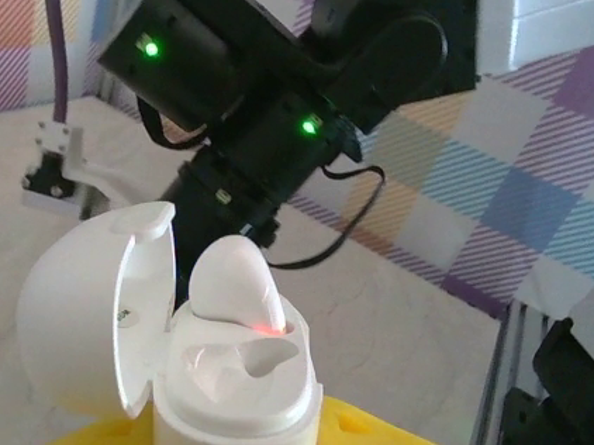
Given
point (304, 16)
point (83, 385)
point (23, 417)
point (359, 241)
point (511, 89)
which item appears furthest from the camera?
point (359, 241)

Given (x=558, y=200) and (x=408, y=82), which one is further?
(x=558, y=200)

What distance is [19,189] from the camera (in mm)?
593

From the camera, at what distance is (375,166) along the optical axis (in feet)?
2.669

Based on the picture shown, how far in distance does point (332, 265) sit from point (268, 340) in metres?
0.629

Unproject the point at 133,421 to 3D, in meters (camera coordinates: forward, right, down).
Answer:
(0.073, -0.022, 0.027)

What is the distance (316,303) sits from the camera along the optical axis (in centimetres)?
61.7

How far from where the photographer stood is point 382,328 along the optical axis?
0.623 m

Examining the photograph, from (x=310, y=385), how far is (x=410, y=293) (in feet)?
2.171

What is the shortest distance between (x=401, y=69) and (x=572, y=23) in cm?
8.8

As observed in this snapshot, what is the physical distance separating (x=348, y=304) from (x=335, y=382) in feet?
0.438

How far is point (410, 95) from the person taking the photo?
0.257 meters

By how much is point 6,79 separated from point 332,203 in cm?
51.7

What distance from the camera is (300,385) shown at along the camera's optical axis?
6.6 centimetres

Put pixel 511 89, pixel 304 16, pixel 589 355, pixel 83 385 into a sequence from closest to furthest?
pixel 83 385 → pixel 589 355 → pixel 511 89 → pixel 304 16

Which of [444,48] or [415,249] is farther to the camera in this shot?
[415,249]

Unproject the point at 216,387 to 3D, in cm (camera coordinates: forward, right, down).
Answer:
(6.4, -1.0, 1.9)

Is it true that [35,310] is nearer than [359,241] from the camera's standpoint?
Yes

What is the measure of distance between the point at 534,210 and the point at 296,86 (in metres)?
0.578

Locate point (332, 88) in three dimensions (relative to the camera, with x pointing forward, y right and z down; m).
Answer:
(0.252, 0.016, -0.060)

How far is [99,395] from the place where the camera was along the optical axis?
0.065 meters

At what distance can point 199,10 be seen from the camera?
0.795ft

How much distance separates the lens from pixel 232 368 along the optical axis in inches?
2.70
